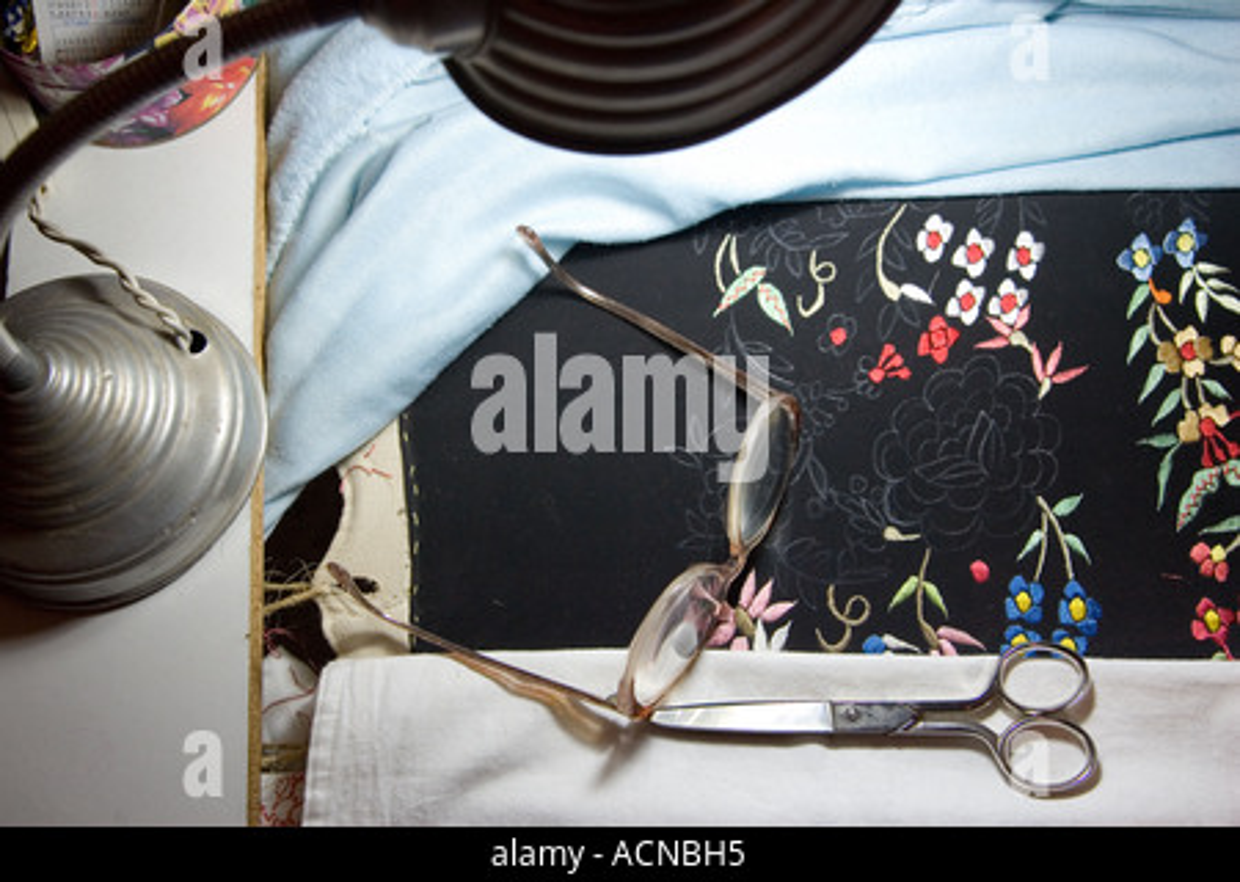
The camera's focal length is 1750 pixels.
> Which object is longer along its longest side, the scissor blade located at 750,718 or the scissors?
The scissors.
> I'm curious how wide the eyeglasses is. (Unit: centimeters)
About 14.0 cm.
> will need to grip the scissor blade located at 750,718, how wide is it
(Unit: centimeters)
About 1.2 cm.
